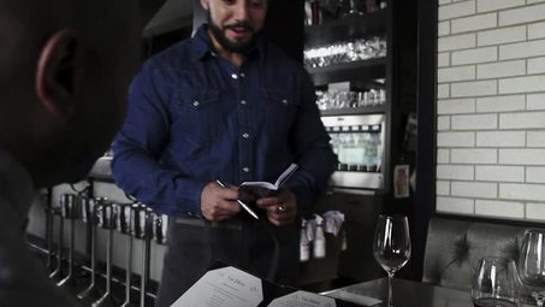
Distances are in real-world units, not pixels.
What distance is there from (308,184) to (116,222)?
120 inches

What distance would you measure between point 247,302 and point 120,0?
0.50 metres

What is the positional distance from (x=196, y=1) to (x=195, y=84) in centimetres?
221

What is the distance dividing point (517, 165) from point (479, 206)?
0.84 ft

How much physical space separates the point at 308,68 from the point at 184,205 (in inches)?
176

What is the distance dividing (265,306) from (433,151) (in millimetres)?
2031

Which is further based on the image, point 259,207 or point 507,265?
point 259,207

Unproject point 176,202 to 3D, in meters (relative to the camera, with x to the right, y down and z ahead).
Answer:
(-0.30, 0.15, 1.78)

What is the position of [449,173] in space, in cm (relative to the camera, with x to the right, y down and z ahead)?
(83, 10, 261)

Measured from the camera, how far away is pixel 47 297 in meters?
0.34

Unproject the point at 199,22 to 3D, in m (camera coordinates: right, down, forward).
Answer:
(-0.50, -0.89, 3.79)

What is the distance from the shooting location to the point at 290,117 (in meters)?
2.01

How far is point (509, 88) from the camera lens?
239 cm

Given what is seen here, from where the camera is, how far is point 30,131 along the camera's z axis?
405 mm

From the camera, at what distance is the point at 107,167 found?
5.15m

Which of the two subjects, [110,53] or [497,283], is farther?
[497,283]

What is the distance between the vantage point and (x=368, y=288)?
5.86ft

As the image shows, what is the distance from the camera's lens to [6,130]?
1.30 ft

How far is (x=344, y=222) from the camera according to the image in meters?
5.06

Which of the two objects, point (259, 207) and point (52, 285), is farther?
point (259, 207)

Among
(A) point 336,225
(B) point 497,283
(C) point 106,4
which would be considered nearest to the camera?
(C) point 106,4

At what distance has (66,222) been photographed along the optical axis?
6.40 m

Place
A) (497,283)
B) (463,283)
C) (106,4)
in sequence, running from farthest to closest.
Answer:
(463,283) > (497,283) > (106,4)
